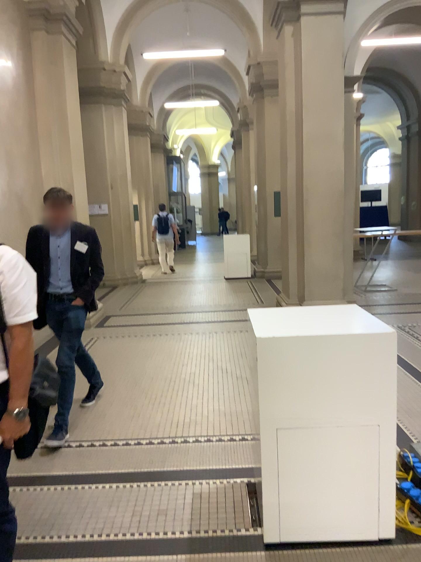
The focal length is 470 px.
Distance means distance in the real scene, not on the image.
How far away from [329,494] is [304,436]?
29cm

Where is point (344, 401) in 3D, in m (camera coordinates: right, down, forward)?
(0.59, 0.56, 2.06)

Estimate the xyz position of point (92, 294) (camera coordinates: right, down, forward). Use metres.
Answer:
(-0.88, 0.15, 3.53)

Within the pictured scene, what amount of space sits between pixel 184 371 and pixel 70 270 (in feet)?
5.29

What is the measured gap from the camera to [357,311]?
233 cm

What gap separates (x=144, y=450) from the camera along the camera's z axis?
3.06 m

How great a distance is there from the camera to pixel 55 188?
331cm

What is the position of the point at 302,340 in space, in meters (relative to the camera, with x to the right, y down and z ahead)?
(0.40, 0.28, 2.02)

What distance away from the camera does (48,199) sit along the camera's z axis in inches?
128

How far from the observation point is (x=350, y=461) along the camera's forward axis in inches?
82.6

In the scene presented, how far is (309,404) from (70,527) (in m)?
1.35

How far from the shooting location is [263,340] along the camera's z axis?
6.76 feet

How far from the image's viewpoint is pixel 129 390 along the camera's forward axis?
160 inches

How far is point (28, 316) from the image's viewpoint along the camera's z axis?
174 centimetres

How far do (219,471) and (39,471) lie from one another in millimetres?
1079

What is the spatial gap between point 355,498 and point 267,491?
0.39 metres

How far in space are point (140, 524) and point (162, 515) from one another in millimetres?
122

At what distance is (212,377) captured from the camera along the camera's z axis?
4285 millimetres
